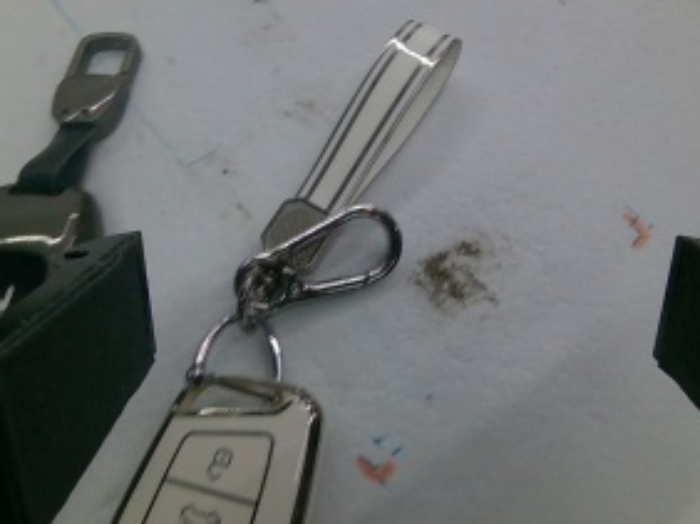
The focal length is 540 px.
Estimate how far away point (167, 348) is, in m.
0.14
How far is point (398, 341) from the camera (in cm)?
14.1
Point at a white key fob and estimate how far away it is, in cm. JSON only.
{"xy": [227, 468], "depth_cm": 10.9}
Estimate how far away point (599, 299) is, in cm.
14.5
